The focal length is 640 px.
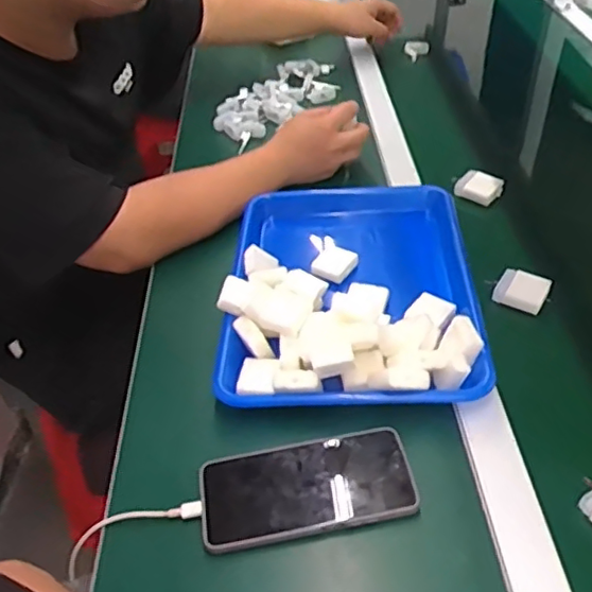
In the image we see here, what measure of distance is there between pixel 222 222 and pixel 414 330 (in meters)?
0.305

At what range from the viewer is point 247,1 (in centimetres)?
99.4

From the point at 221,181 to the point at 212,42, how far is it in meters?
0.398

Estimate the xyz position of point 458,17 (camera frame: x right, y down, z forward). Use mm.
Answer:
(547, -936, 2137)

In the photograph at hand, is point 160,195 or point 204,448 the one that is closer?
point 204,448

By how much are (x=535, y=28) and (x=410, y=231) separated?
94.0 cm

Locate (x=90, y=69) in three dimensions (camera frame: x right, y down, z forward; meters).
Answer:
(-0.247, -0.272, 0.766)

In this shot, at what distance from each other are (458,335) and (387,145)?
39.7 cm

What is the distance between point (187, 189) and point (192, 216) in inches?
1.44

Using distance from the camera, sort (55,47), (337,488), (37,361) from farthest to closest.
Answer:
(37,361)
(55,47)
(337,488)

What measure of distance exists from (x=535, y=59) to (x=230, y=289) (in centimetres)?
108.2

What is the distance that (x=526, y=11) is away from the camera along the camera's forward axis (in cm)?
147.8

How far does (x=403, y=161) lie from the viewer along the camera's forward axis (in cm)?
86.4

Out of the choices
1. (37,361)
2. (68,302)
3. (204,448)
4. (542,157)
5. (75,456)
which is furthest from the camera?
(542,157)

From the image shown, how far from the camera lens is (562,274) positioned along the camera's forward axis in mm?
1340

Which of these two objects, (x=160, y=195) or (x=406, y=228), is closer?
(x=160, y=195)

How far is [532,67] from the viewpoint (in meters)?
1.393

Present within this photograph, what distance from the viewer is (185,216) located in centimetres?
72.5

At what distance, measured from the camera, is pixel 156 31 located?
2.794ft

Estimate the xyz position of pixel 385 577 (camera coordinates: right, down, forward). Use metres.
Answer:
(0.082, 0.256, 0.578)

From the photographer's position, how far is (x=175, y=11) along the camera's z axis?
89.3cm

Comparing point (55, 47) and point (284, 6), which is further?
point (284, 6)

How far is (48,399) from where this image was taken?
0.916 m
